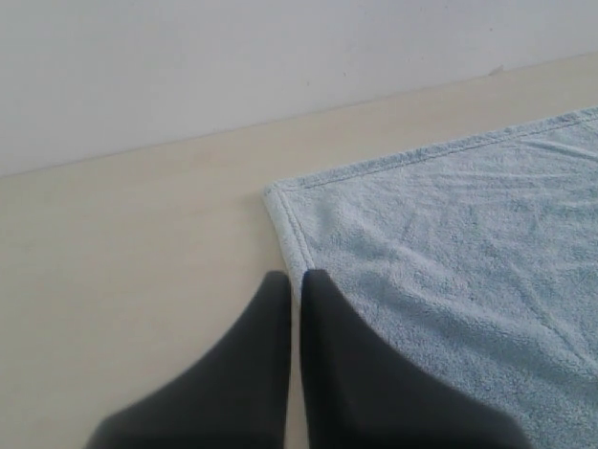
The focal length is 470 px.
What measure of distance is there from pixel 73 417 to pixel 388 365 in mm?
333

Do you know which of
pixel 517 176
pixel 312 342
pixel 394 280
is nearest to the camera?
pixel 312 342

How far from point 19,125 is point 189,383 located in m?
0.691

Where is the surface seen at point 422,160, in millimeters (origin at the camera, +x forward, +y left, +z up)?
(521, -137, 71)

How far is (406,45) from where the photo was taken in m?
0.654

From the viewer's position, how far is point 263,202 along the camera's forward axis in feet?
1.671

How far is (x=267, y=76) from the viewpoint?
653 millimetres

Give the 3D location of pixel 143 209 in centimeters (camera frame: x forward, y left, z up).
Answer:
(54.3, 18.0, 1.8)

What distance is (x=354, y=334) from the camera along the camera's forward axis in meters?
0.085

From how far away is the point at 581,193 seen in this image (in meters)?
0.428

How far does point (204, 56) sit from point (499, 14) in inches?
16.16

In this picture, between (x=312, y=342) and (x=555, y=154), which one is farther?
(x=555, y=154)

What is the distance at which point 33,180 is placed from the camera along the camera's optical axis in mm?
656

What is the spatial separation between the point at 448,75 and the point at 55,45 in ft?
1.757

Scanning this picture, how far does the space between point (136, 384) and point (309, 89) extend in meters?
0.469

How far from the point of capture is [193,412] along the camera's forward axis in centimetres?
5.9

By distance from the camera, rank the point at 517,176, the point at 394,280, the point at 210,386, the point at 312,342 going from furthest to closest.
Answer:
1. the point at 517,176
2. the point at 394,280
3. the point at 312,342
4. the point at 210,386

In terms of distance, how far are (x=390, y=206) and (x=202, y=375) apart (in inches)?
16.04

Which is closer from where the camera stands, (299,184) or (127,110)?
(299,184)

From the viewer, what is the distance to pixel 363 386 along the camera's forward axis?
0.067 m

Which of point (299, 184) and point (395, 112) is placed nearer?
point (299, 184)

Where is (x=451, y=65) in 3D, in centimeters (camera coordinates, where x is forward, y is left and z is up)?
(68.2, -22.2, 23.2)

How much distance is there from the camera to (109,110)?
647 millimetres
